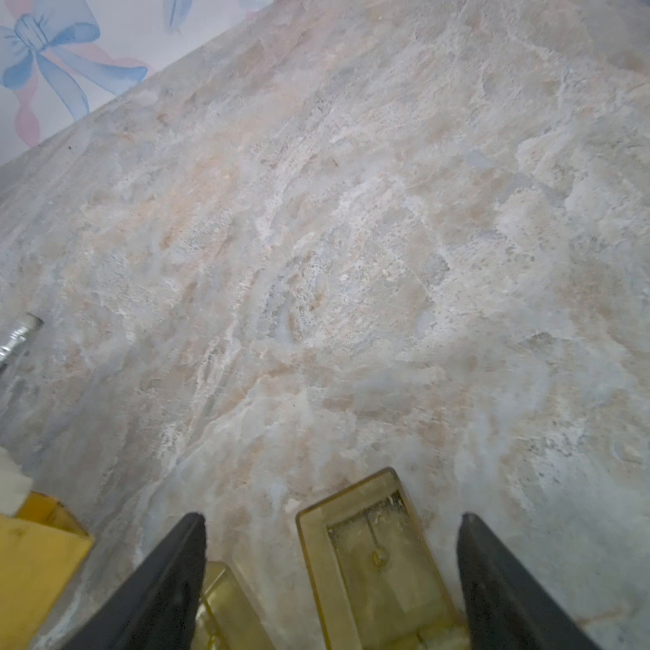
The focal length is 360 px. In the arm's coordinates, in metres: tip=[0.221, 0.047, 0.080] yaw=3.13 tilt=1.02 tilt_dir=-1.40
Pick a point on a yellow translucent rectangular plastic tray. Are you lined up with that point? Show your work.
Yellow translucent rectangular plastic tray: at (368, 562)
Spot straight below the gripper: (389, 542)
Offset right in the picture ≈ -0.010 m
Offset up in the picture ≈ -0.007 m
Picture right, in the arm's axes = (cos(yaw), sin(yaw)) = (cos(3.13), sin(3.13)) = (-1.000, 0.012)
Picture up, in the arm's axes = (-sin(yaw), cos(yaw)) = (-0.012, -1.000)
Move = offset right · picture right + offset up · picture up = -0.010 · (-1.000, 0.012) + (-0.007) · (-0.012, -1.000) = (0.010, 0.007) m
New position = tip + move = (0.221, 0.047) + (0.010, 0.007) = (0.231, 0.054) m
Distance to move = √(0.010² + 0.007²) = 0.012 m
Lined up (within 0.02 m)? 0.012 < 0.02, so yes
